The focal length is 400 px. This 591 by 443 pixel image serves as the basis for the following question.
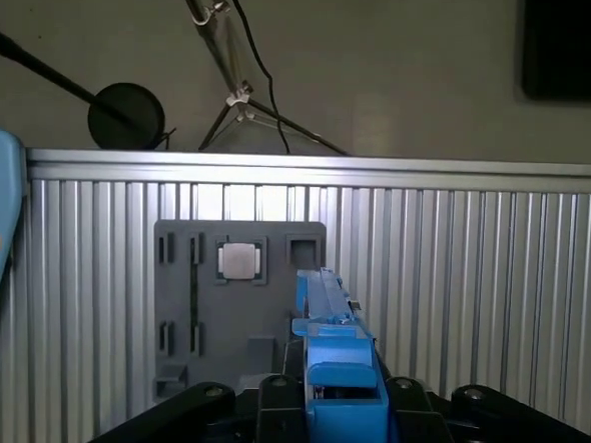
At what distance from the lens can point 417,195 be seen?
1.632 ft

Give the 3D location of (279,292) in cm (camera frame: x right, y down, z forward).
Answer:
(-1.9, 8.6, 47.6)

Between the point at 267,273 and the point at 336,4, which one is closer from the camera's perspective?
the point at 267,273

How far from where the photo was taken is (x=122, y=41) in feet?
4.106

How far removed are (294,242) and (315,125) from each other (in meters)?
0.869

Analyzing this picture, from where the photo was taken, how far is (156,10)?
49.57 inches

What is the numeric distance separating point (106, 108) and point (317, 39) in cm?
68.0

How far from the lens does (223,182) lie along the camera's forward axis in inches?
18.96

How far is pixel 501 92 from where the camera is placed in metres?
1.310

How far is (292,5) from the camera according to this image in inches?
50.81

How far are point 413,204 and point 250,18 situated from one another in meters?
1.046

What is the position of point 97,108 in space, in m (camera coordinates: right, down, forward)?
(-0.592, -0.338, 1.185)

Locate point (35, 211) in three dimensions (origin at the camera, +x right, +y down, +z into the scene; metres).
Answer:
(-0.313, -0.012, 0.473)

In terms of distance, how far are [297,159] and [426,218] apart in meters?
0.177

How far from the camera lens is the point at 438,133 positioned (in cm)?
130.1

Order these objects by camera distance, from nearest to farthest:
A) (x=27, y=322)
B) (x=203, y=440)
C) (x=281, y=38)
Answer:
(x=203, y=440) → (x=27, y=322) → (x=281, y=38)

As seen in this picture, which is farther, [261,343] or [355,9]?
[355,9]

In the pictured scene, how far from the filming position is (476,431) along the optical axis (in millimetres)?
108

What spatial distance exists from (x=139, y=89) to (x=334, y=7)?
671 mm

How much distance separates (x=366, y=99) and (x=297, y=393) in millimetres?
1281

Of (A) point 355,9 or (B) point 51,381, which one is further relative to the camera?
(A) point 355,9

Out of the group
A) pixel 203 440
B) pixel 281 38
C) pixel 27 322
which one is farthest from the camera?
pixel 281 38

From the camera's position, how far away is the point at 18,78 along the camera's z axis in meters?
1.249
